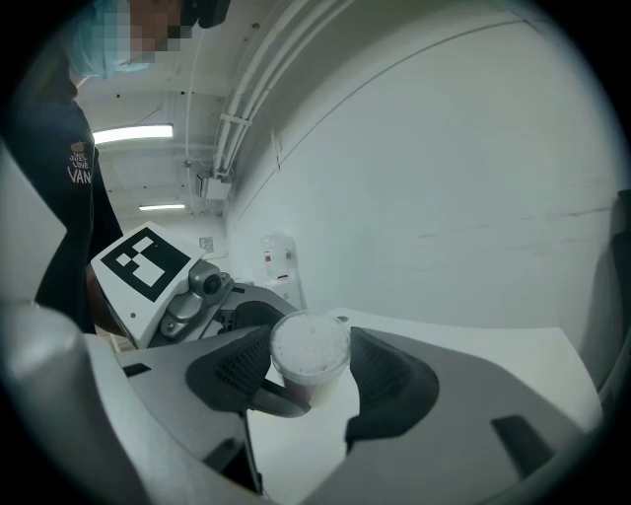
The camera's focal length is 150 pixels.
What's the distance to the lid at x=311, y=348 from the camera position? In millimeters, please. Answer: approximately 96 mm
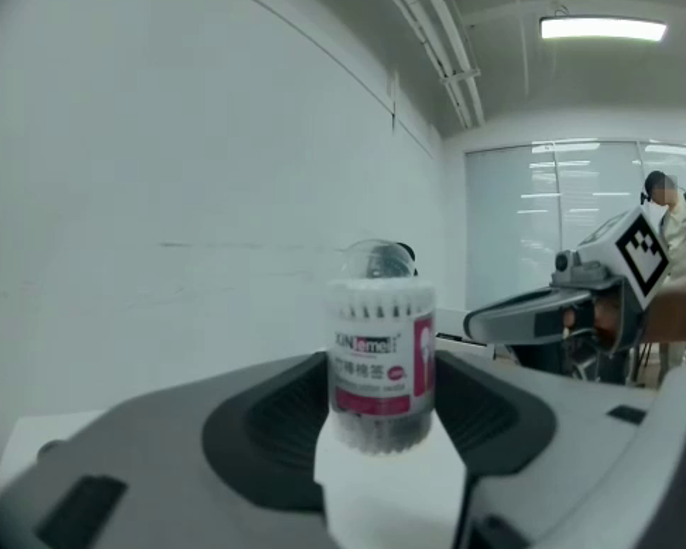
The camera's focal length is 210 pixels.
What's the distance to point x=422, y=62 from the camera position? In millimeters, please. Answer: approximately 1756 mm
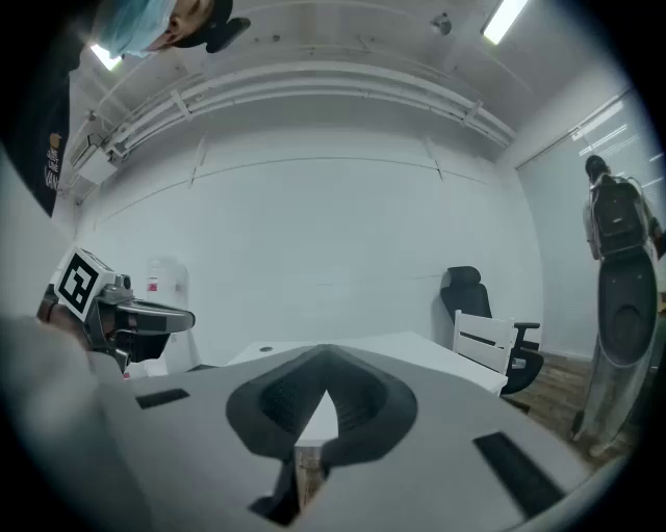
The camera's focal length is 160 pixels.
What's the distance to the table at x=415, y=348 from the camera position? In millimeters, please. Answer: approximately 587 mm
